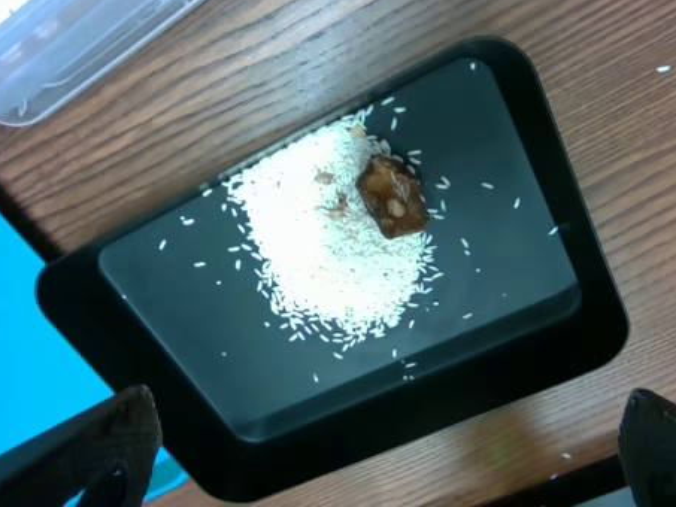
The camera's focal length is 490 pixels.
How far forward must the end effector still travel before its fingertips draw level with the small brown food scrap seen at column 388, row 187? 16.1 cm
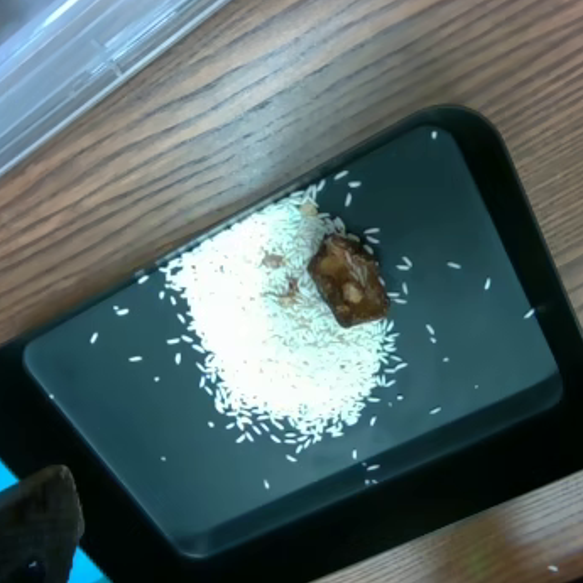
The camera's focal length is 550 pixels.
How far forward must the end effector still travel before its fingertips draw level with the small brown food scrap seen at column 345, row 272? 16.1 cm
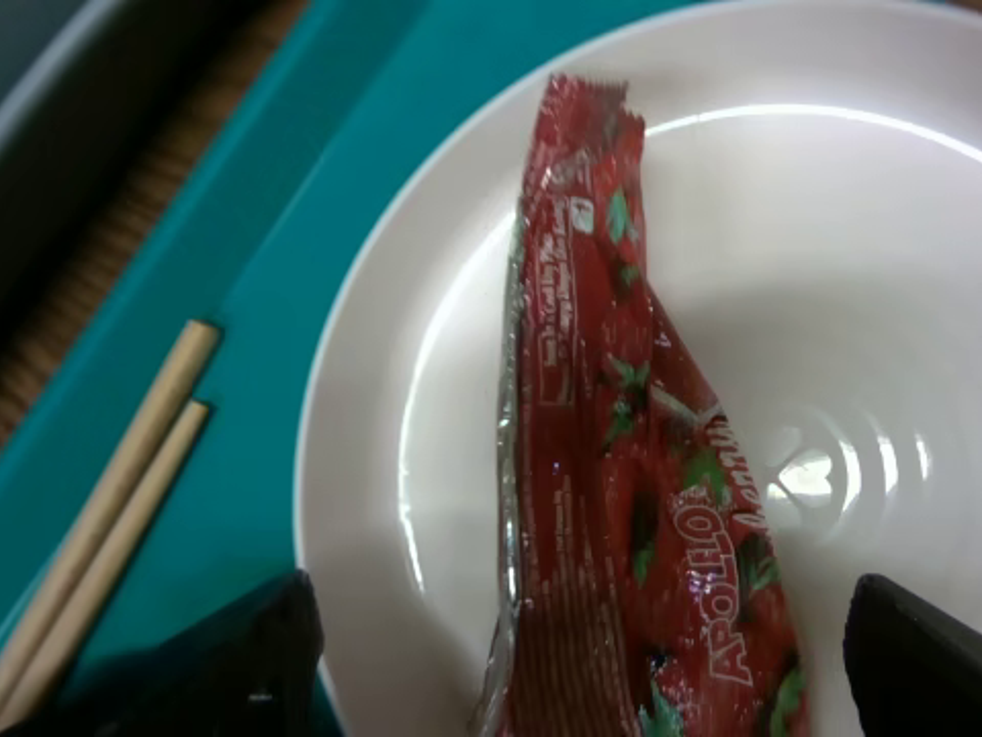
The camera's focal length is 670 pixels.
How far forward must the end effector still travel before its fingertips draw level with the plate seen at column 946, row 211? 6.1 cm
